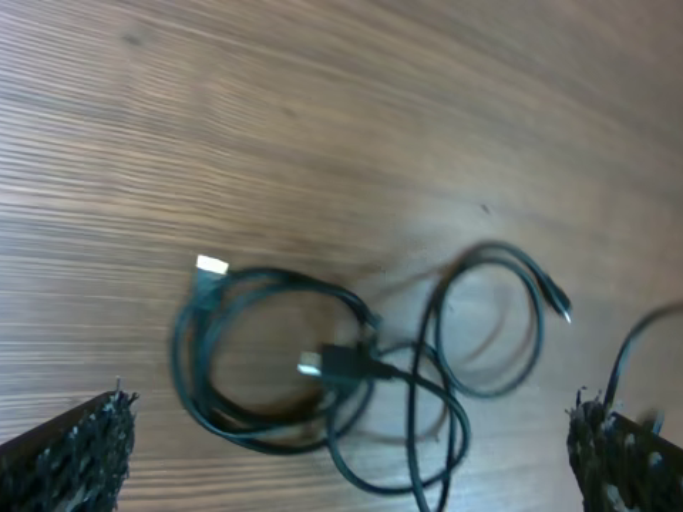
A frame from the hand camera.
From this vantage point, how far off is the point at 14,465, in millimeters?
65 mm
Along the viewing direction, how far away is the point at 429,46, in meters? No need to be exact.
0.29 m
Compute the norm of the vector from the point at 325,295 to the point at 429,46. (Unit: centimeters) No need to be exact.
17 cm
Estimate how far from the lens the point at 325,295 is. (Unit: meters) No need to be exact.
0.28 m
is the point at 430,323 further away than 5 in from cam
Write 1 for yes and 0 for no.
1
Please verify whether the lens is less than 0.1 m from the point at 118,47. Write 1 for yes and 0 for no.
0
